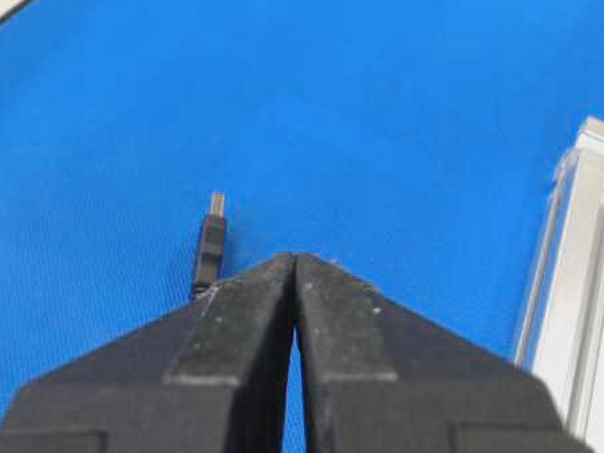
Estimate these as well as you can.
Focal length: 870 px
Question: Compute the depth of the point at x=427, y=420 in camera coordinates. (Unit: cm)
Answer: 8 centimetres

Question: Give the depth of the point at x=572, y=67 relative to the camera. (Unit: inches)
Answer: 16 inches

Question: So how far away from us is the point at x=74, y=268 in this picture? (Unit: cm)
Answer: 28 centimetres

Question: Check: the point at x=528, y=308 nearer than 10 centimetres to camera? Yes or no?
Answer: no

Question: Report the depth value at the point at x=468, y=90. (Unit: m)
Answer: 0.38 metres

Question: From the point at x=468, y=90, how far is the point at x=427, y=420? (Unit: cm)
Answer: 32 centimetres

